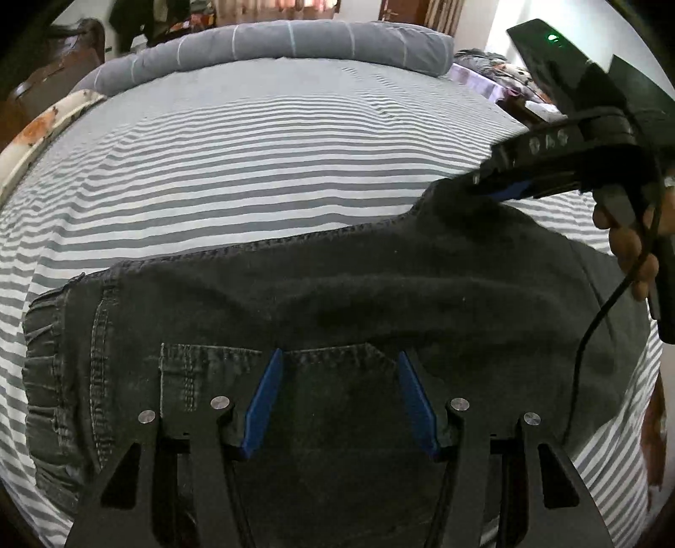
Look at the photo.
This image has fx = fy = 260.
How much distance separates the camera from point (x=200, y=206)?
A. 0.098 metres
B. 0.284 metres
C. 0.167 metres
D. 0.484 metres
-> C
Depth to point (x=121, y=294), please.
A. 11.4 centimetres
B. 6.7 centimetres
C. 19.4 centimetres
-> A
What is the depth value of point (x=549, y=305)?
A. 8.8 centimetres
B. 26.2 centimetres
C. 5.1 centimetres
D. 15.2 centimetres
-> D
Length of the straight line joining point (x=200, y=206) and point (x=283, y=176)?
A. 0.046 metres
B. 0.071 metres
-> B
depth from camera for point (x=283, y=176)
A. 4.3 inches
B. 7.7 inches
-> B
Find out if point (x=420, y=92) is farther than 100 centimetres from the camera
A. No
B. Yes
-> A
